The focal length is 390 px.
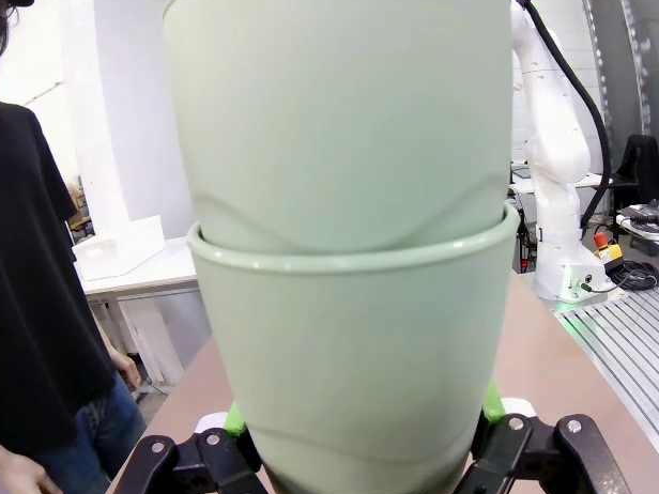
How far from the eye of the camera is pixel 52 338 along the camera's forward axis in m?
0.50

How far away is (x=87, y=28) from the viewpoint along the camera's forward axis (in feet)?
5.00

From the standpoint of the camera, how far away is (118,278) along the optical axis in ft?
4.21

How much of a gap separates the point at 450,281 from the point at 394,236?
0.01m

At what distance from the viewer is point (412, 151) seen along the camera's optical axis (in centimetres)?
6.1

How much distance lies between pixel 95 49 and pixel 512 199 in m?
2.38

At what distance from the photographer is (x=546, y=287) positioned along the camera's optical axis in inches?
33.04

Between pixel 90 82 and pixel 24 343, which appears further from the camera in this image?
pixel 90 82

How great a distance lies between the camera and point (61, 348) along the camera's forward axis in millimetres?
514

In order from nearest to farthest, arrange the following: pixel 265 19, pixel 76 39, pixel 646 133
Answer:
1. pixel 265 19
2. pixel 76 39
3. pixel 646 133

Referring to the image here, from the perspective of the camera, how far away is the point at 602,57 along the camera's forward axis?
287.0 centimetres

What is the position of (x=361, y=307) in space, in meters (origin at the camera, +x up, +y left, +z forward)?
(-0.010, -0.005, 0.067)

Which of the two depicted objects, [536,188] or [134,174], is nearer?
[536,188]

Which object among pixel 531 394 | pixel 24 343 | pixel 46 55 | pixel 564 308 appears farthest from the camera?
pixel 46 55

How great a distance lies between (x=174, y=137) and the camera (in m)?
2.38

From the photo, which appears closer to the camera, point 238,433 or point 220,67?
point 220,67

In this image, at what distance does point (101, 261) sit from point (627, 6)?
417.7cm

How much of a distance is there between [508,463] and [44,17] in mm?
3223

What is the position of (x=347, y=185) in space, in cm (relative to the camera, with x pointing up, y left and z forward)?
(1.0, -0.3, 6.2)

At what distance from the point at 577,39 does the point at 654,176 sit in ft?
6.29

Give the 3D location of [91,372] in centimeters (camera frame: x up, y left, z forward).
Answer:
(-21.0, 40.6, 54.9)

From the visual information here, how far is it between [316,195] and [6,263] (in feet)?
2.00

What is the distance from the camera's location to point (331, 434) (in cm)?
8.0
